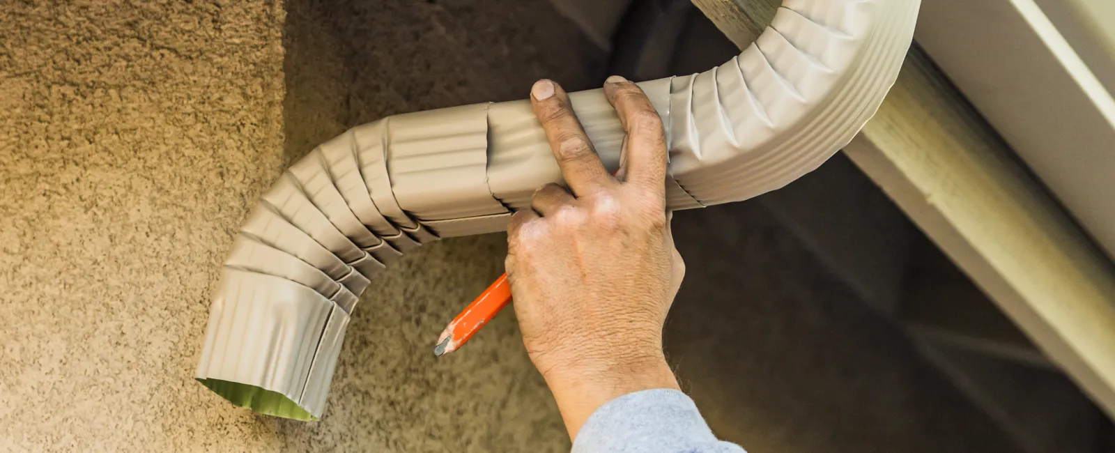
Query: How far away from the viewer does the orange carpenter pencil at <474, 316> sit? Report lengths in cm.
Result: The orange carpenter pencil at <474, 316> sits about 46 cm away.
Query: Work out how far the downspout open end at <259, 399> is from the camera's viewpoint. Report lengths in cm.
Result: I'd estimate 54 cm.
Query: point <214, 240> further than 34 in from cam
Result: No
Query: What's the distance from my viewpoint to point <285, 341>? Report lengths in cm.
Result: Roughly 50 cm.
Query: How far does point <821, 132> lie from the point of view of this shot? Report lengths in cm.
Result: Looks like 44 cm.
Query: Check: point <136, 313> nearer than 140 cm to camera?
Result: Yes
